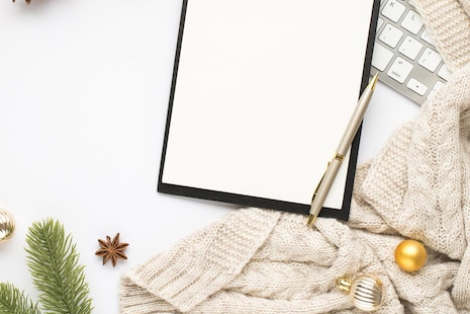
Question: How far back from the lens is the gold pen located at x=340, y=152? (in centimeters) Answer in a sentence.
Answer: Along the camera's viewing axis, the gold pen located at x=340, y=152 is 78.4 cm out.

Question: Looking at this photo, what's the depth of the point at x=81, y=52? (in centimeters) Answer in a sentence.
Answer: From the lens, the point at x=81, y=52 is about 81.5 cm away.

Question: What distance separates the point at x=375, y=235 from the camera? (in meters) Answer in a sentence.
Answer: The range from the camera to the point at x=375, y=235 is 0.802 m.

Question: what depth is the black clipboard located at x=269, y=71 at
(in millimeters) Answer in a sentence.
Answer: The estimated depth of the black clipboard located at x=269, y=71 from the camera is 799 mm.

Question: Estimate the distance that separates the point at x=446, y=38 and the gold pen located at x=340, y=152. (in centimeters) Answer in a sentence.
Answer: As the crow flies, the point at x=446, y=38 to the gold pen located at x=340, y=152 is 13.2 cm.

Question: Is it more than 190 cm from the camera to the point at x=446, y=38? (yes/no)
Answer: No

